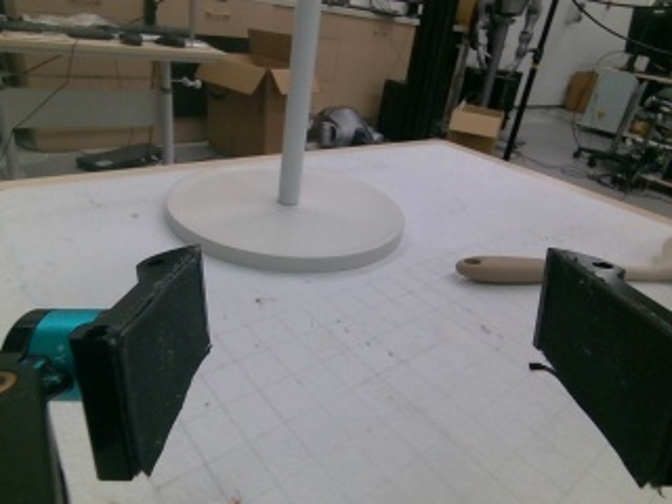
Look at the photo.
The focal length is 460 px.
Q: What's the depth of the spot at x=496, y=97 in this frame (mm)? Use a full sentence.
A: The depth of the spot at x=496, y=97 is 3545 millimetres.
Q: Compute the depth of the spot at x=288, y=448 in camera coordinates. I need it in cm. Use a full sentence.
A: The spot at x=288, y=448 is at a depth of 19.5 centimetres.
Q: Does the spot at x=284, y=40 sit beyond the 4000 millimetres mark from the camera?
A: no
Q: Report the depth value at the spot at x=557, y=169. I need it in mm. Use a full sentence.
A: In camera coordinates, the spot at x=557, y=169 has a depth of 3119 millimetres.
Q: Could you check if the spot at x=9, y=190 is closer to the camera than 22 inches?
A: yes
